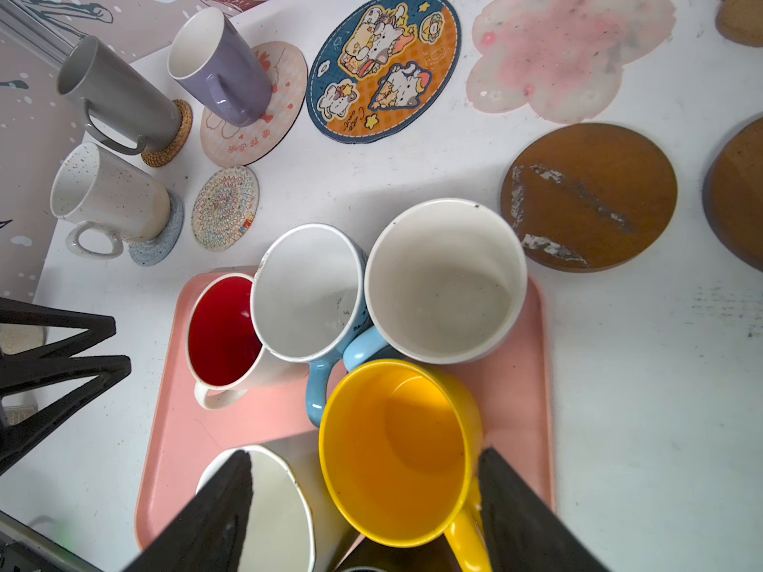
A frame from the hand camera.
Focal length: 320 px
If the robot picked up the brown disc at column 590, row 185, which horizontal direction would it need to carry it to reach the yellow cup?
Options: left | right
left
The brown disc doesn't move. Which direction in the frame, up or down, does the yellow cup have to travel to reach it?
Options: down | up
up
